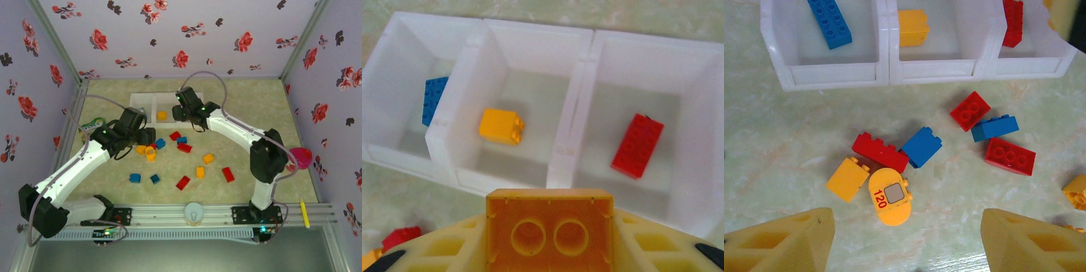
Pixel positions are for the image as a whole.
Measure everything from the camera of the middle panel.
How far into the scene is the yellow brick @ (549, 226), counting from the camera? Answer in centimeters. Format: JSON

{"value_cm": 8.5}

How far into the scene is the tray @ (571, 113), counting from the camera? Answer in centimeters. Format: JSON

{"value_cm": 19.1}

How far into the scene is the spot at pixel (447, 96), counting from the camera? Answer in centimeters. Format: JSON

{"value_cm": 21.7}

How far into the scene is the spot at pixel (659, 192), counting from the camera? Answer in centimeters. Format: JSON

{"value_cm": 23.1}

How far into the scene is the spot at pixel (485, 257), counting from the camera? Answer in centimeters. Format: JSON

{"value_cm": 7.5}

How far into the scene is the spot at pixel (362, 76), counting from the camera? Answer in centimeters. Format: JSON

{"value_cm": 24.3}

